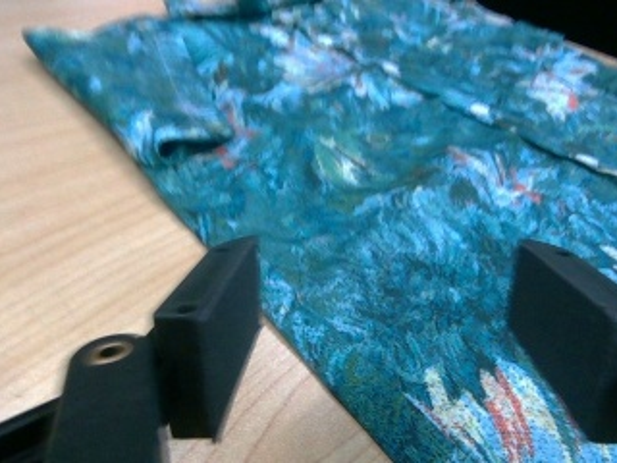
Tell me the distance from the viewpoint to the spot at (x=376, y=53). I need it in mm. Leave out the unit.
342
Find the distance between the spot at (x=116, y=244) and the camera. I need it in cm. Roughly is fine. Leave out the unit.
17
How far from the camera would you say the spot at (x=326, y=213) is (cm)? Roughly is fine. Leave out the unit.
19
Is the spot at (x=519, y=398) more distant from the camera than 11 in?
no
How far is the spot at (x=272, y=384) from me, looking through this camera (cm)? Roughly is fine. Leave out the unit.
13
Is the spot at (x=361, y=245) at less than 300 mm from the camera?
yes
